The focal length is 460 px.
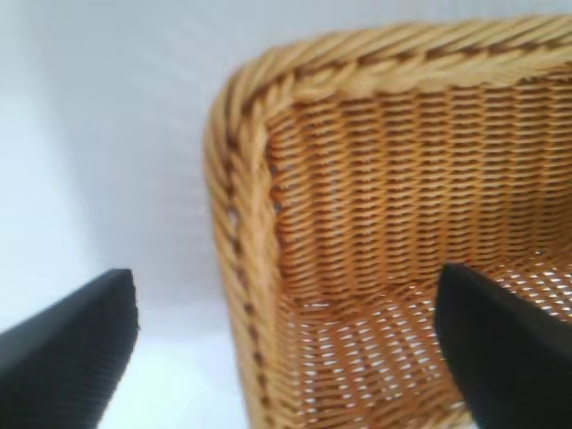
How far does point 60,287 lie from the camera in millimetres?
235

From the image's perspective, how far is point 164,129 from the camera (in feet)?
0.718

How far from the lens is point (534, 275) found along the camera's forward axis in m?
0.290

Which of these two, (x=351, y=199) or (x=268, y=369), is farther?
(x=351, y=199)

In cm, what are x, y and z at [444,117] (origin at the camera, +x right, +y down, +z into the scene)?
(8.2, -4.5, 24.7)

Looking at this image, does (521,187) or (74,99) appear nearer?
(74,99)

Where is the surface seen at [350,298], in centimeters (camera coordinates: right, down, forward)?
(3.5, 5.8, 27.7)

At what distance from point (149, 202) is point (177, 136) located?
37mm

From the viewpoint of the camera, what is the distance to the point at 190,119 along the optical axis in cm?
22.0

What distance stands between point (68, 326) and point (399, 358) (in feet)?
0.681

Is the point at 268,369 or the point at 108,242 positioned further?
the point at 108,242

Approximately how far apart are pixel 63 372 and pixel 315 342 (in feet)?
0.610

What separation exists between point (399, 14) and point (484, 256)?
0.158 m

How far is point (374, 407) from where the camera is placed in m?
0.232

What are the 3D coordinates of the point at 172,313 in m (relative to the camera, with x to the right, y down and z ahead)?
(-0.067, 0.062, 0.260)

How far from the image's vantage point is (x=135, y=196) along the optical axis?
8.95 inches

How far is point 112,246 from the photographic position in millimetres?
234

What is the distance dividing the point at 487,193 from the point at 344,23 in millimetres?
131

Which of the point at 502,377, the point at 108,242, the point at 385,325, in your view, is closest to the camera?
the point at 502,377

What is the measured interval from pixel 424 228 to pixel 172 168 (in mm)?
148

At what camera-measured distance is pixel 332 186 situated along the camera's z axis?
0.239 m

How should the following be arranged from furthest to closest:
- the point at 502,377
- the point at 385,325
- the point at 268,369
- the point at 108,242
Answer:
the point at 385,325
the point at 108,242
the point at 268,369
the point at 502,377

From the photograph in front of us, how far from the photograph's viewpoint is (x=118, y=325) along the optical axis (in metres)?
0.103
